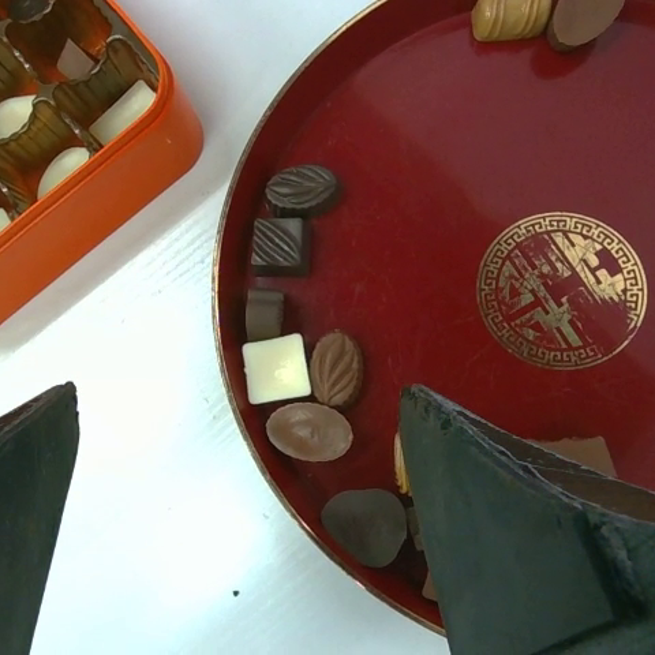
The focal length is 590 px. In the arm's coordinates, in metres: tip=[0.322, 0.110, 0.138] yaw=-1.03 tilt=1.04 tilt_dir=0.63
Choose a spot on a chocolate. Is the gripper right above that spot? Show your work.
Chocolate: at (363, 515)
Going straight down, the gripper lands at: (277, 403)
Offset right in the picture ≈ 0.035 m
Offset up in the picture ≈ -0.046 m
Picture right, in the arm's axes = (cos(yaw), sin(yaw)) = (cos(-1.03), sin(-1.03)) = (0.515, -0.857)
Picture up, in the arm's axes = (-sin(yaw), cos(yaw)) = (0.857, 0.515)
Move = offset right × picture right + offset up × picture up = 0.035 × (0.515, -0.857) + (-0.046) × (0.857, 0.515) = (-0.021, -0.054) m
New position = tip + move = (0.322, 0.110) + (-0.021, -0.054) = (0.301, 0.056) m
Distance to move = √((-0.021)² + (-0.054)²) = 0.058 m
Lined up (within 0.02 m)? 0.058 ≥ 0.02, so no
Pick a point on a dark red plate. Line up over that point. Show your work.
Dark red plate: at (576, 180)
Going straight down, the gripper lands at: (277, 403)
Offset right in the picture ≈ 0.134 m
Offset up in the picture ≈ 0.098 m
Picture right, in the arm's axes = (cos(yaw), sin(yaw)) = (cos(-1.03), sin(-1.03)) = (0.515, -0.857)
Picture up, in the arm's axes = (-sin(yaw), cos(yaw)) = (0.857, 0.515)
Move = offset right × picture right + offset up × picture up = 0.134 × (0.515, -0.857) + 0.098 × (0.857, 0.515) = (0.153, -0.064) m
New position = tip + move = (0.322, 0.110) + (0.153, -0.064) = (0.475, 0.046) m
Distance to move = √(0.153² + (-0.064)²) = 0.166 m
Lined up before the move (within 0.02 m)? 0.166 ≥ 0.02, so no
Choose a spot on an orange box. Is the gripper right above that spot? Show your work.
Orange box: at (66, 219)
Going straight down, the gripper lands at: (277, 403)
Offset right in the picture ≈ -0.092 m
Offset up in the picture ≈ 0.082 m
Picture right, in the arm's axes = (cos(yaw), sin(yaw)) = (cos(-1.03), sin(-1.03)) = (0.515, -0.857)
Picture up, in the arm's axes = (-sin(yaw), cos(yaw)) = (0.857, 0.515)
Move = offset right × picture right + offset up × picture up = -0.092 × (0.515, -0.857) + 0.082 × (0.857, 0.515) = (0.023, 0.121) m
New position = tip + move = (0.322, 0.110) + (0.023, 0.121) = (0.345, 0.231) m
Distance to move = √(0.023² + 0.121²) = 0.123 m
Lined up (within 0.02 m)? 0.123 ≥ 0.02, so no
